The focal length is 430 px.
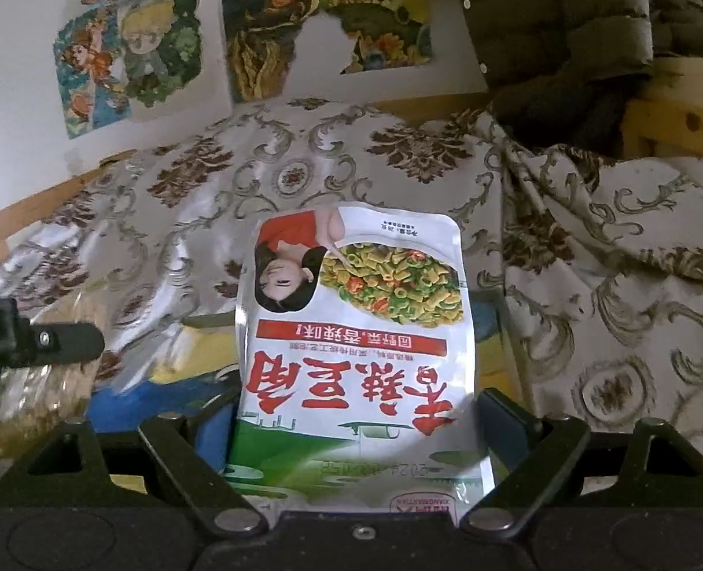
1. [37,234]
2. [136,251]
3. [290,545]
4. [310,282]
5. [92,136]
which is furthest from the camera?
[92,136]

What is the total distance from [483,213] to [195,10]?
0.970m

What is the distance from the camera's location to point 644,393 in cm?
23.8

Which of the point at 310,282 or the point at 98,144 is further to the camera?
the point at 98,144

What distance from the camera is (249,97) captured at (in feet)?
3.463

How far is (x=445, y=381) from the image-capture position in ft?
0.428

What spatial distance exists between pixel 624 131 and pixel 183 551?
0.722 m

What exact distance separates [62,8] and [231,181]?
3.345 ft

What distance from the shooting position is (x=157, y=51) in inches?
39.09

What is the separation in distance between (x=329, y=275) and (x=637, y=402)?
231 mm

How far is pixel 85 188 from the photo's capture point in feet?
2.855

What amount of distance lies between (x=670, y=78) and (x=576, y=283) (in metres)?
0.365

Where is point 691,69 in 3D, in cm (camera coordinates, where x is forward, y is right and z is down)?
(38.1, 44.4, -28.8)

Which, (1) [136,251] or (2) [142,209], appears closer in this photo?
(1) [136,251]

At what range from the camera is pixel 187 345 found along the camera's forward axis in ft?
1.488

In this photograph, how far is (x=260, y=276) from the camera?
0.511 feet

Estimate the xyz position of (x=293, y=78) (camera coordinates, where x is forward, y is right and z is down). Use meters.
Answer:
(1.035, -0.154, -0.541)

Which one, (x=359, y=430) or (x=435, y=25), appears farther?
(x=435, y=25)

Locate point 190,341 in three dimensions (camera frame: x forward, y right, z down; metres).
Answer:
(0.457, -0.180, 0.061)

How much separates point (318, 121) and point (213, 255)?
12.61 inches

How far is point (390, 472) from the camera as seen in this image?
0.112m

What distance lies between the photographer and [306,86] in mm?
1044

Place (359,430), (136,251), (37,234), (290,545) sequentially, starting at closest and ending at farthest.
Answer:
(290,545) → (359,430) → (136,251) → (37,234)
